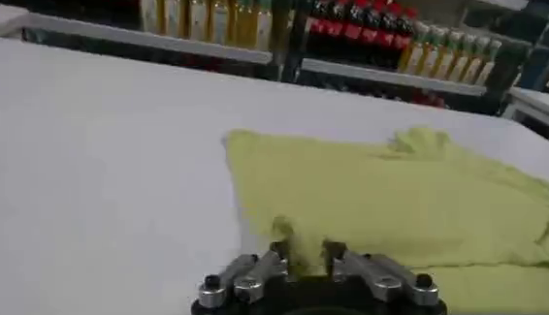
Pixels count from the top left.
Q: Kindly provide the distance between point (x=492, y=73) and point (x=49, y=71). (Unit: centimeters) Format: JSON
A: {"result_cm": 159.1}
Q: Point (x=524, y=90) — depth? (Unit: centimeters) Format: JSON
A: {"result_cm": 124.6}
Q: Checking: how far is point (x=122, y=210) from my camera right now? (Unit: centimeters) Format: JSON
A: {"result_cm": 29.3}
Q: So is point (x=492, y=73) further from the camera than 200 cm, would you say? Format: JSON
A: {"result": false}
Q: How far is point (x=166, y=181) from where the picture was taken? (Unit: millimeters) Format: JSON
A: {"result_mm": 339}
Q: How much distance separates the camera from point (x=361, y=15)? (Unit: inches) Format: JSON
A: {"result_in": 46.1}
